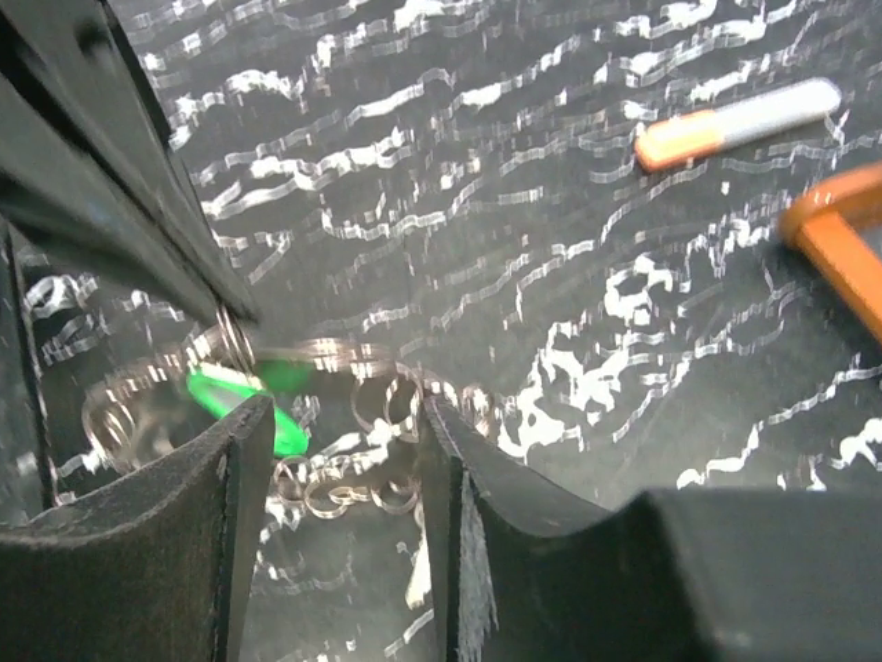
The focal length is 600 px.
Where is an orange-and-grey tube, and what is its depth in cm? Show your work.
Position in the image: (703, 131)
Opposite edges: (635, 152), (840, 94)
Size in the image = √((840 - 635)² + (152 - 94)²) = 213 px
Real size ≈ 12.3 cm
Depth = focal length · real size / size in the image = 600 · 12.3 / 213 = 34.6 cm
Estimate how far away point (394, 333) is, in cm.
33.2
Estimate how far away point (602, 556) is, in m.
0.042
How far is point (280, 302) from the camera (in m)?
0.358
